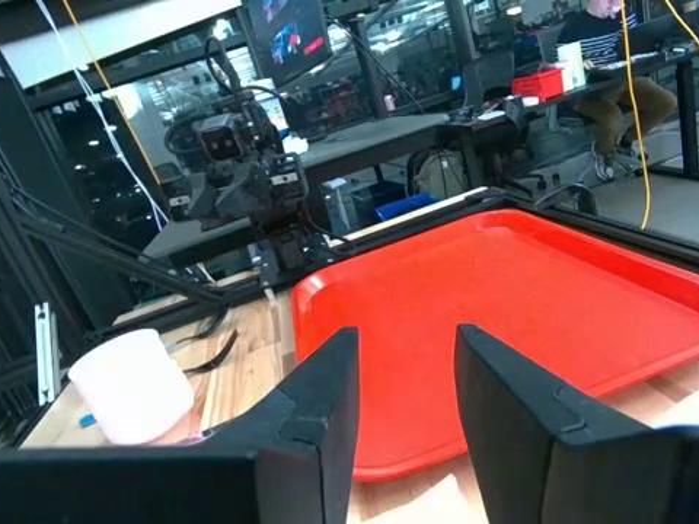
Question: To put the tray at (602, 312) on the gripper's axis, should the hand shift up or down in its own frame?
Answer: Down

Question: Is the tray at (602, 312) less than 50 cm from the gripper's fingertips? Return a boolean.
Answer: True

